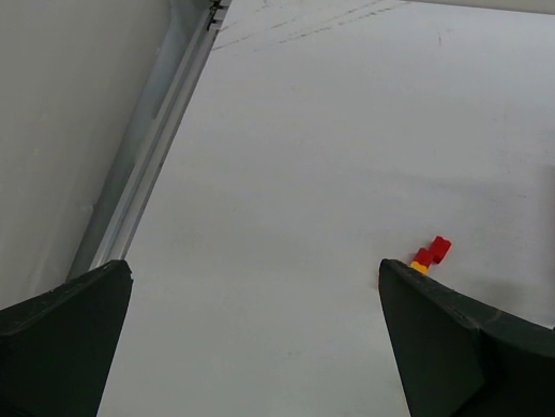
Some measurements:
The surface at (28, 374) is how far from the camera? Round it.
0.09 metres
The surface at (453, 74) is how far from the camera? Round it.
0.52 metres
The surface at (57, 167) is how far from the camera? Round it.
0.45 metres
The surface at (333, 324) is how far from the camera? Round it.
0.40 metres
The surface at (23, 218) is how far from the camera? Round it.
0.42 metres
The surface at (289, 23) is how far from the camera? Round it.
0.59 metres
